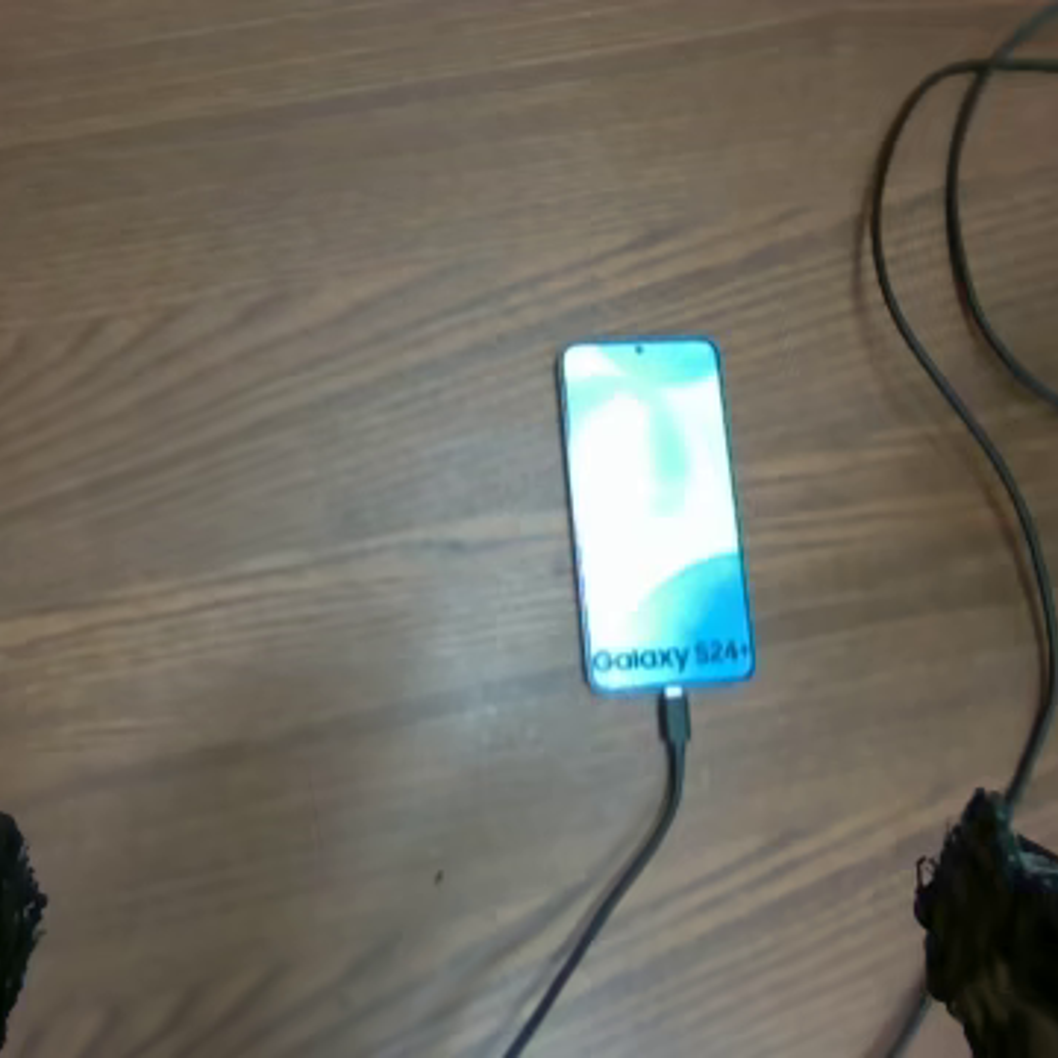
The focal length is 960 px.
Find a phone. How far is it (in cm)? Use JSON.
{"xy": [645, 395], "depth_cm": 43.4}
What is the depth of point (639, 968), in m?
0.402
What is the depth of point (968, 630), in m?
0.442
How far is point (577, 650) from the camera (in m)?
0.420
